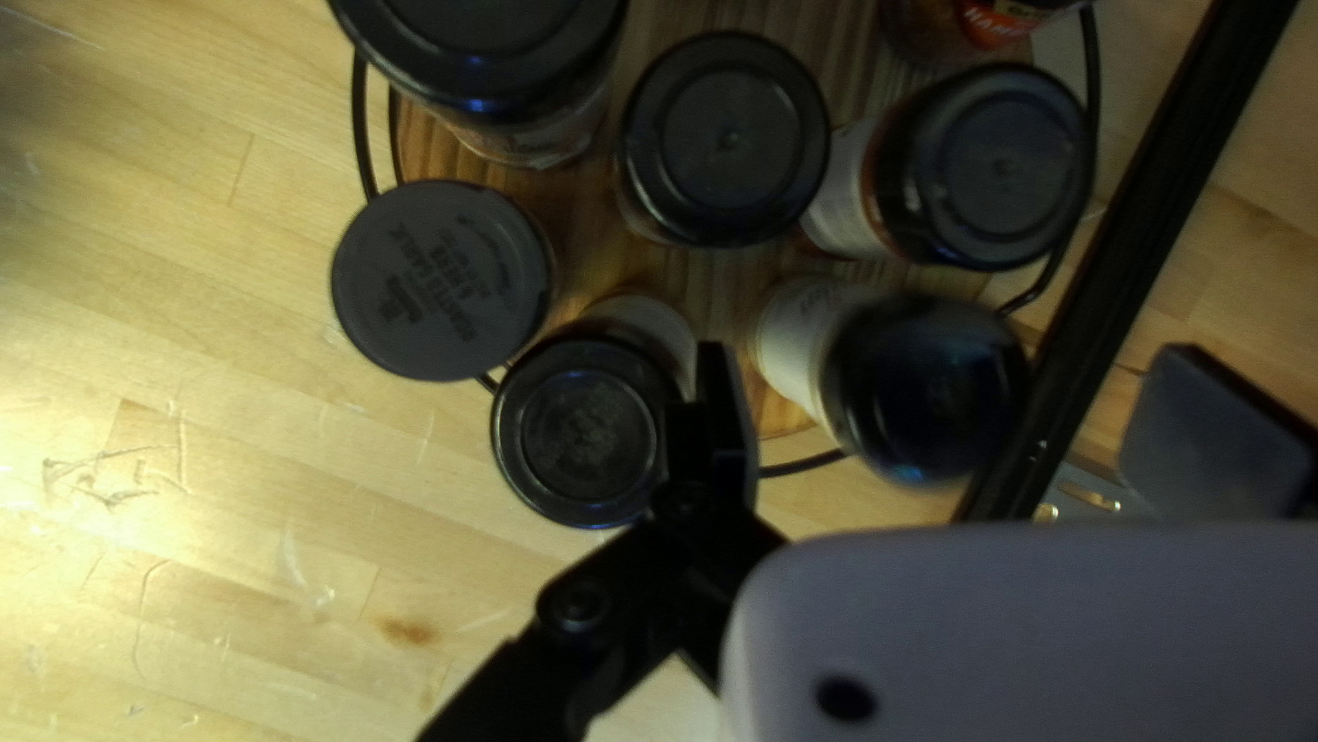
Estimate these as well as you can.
Query: To push the black-capped jar at (958, 184) closer to the black-lidded jar at (441, 274), which way in the camera image should the gripper shove it, right or left?
Result: left
Query: Pulling the black-capped jar at (958, 184) to centre it in the picture: is the leading edge its right or left side?
Result: left
Query: To slide the black-lidded jar at (441, 274) toward the centre of the photo, which side of it should you push on, left or right?
Result: left
